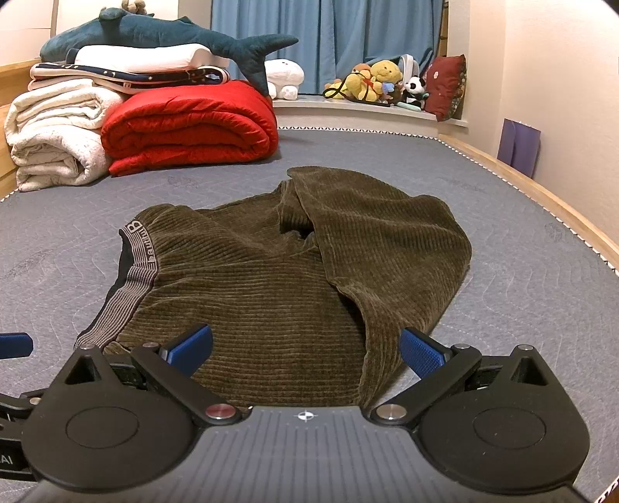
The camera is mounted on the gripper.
What's nearer the camera in this picture, the point at (162, 104) or the point at (315, 421)?
A) the point at (162, 104) B) the point at (315, 421)
B) the point at (315, 421)
So how far away from us is the point at (353, 101) in this picture?
A) 3037 millimeters B) 1406 millimeters C) 301 millimeters D) 651 millimeters
B) 1406 millimeters
Which is more close to camera, the point at (142, 197) or the point at (395, 97)?
A) the point at (142, 197) B) the point at (395, 97)
A) the point at (142, 197)
Give me the range from the camera to the point at (304, 463).
A) 43 millimeters B) 20 millimeters
A) 43 millimeters
How far does the camera sit from the point at (514, 56)?
A) 1524 millimeters B) 959 millimeters C) 2422 millimeters
B) 959 millimeters
How far is the point at (304, 463) away from the point at (353, 101)?
A) 1662 millimeters B) 2637 millimeters
A) 1662 millimeters
Estimate the real-world distance between the point at (395, 97) and the point at (514, 56).
A) 791 millimeters B) 397 millimeters
A) 791 millimeters
